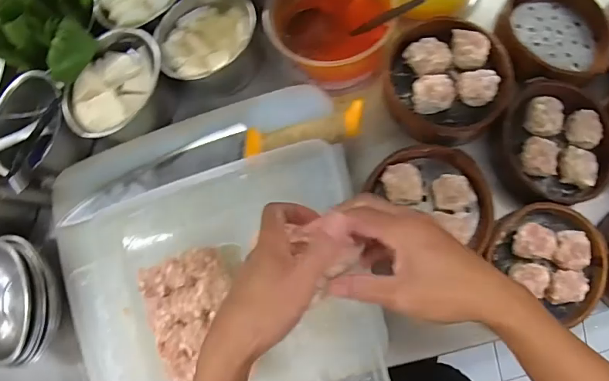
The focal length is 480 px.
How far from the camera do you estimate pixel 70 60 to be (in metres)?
0.52

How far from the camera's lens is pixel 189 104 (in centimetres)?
61.8

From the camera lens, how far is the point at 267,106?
571 millimetres

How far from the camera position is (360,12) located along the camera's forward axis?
55.8 cm

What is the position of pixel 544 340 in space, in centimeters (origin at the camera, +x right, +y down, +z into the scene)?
(17.3, 10.5, 30.1)

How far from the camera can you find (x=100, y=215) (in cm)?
55.9

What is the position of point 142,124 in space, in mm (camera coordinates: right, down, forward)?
(-212, -92, 594)

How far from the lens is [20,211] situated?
630mm

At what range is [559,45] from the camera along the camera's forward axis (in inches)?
20.41

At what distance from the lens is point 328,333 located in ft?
1.65

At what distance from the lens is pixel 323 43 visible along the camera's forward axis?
0.57 m
